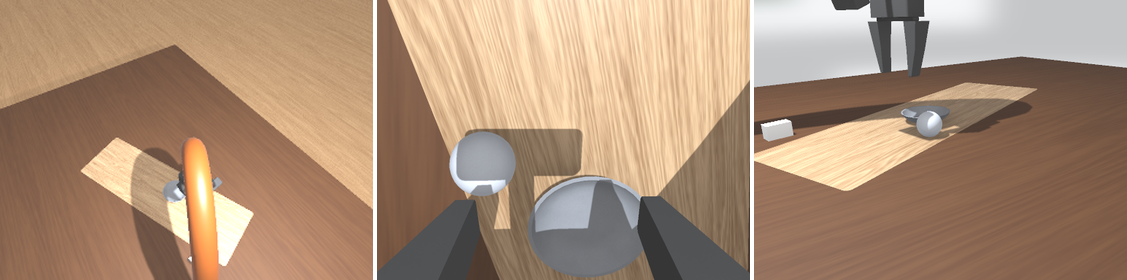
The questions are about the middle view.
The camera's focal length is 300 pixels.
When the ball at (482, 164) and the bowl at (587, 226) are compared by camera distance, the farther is the bowl.
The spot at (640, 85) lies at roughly 206 millimeters from the camera.
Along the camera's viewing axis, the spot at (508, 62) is 198 millimeters out.
